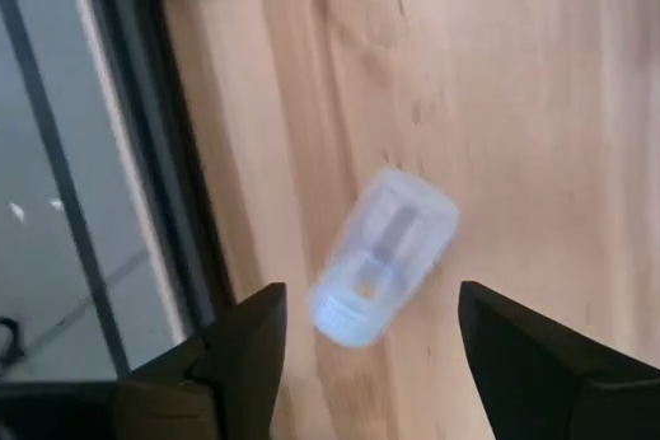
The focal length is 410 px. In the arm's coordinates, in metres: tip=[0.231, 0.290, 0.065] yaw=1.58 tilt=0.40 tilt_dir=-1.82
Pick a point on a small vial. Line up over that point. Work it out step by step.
Small vial: pixel (403, 220)
Spot straight below the gripper: (417, 244)
Gap right in the picture ≈ -0.006 m
Gap up in the picture ≈ 0.009 m
Picture right, in the arm's axes = (cos(yaw), sin(yaw)) = (cos(1.58), sin(1.58)) = (-0.009, 1.000)
Picture up, in the arm's axes = (-sin(yaw), cos(yaw)) = (-1.000, -0.009)
Move = gap right × picture right + gap up × picture up = -0.006 × (-0.009, 1.000) + 0.009 × (-1.000, -0.009) = (-0.009, -0.006) m
New position = tip + move = (0.231, 0.290) + (-0.009, -0.006) = (0.222, 0.284) m
Distance to move = √((-0.009)² + (-0.006)²) = 0.011 m
Lined up before the move (within 0.02 m)? 0.011 < 0.02, so yes
